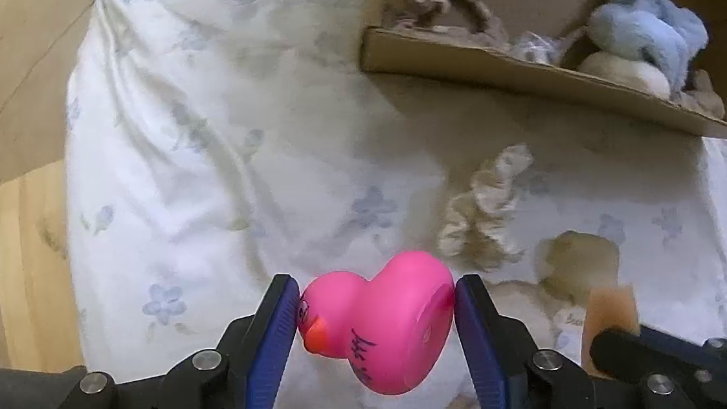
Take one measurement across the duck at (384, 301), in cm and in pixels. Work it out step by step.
True span ≈ 3.6 cm
Edges: (347, 362), (416, 251)
Apparent span = sqrt((416 - 347)^2 + (362 - 251)^2) = 131 px
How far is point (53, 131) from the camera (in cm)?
65.8
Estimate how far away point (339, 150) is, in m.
0.201
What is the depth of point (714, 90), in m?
0.227
